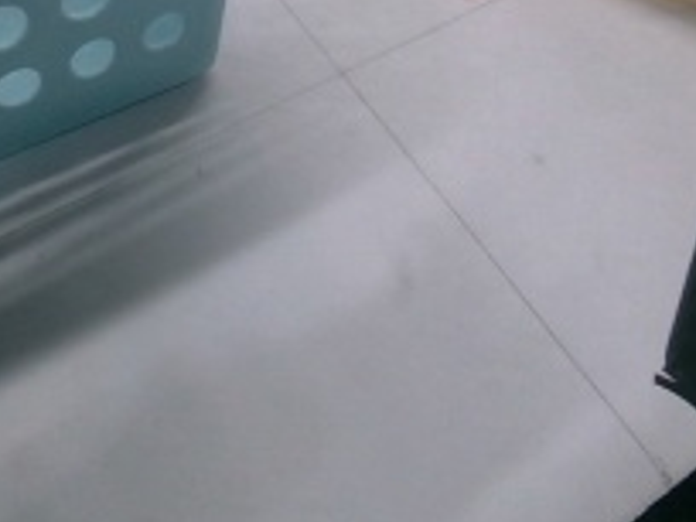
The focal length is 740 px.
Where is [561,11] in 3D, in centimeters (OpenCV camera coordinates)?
(5.2, -6.2, 19.5)

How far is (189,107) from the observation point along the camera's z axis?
16.0 cm

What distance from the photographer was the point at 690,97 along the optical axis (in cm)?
19.1

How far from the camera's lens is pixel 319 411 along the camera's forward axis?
13.7 centimetres

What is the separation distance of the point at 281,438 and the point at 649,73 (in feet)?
0.42

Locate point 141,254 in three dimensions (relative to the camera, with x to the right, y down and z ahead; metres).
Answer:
(-0.041, -0.001, 0.143)

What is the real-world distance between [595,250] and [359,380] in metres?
0.06

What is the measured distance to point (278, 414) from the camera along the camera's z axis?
0.442 feet

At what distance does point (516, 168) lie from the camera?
0.559ft

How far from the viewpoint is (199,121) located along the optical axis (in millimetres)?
159

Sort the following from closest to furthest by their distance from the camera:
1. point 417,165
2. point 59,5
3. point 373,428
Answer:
point 59,5, point 373,428, point 417,165

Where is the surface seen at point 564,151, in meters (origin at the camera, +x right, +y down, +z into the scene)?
(0.048, -0.024, 0.175)

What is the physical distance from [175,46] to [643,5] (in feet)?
0.41

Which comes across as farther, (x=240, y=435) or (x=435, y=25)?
(x=435, y=25)

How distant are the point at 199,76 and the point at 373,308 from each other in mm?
65

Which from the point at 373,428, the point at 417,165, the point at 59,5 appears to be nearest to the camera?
the point at 59,5

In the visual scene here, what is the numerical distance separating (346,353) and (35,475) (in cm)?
6.1

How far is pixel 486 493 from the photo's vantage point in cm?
13.7

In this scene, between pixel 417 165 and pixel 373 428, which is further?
pixel 417 165

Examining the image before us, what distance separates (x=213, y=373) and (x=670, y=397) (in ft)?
0.30

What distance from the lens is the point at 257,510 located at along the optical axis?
0.13 metres

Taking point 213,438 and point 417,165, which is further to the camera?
point 417,165

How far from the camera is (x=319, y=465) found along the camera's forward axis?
5.21 inches
